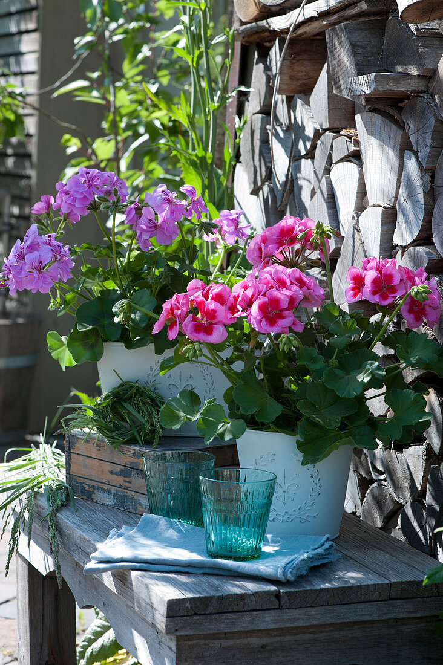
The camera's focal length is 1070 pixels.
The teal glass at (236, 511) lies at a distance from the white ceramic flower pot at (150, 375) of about 36 cm.
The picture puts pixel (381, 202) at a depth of 144 cm.
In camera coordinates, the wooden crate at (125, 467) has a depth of 140 cm.
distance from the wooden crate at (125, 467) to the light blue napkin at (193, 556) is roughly 26 cm
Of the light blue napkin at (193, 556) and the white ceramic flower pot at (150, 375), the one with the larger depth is the white ceramic flower pot.
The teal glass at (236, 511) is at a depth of 116 cm.
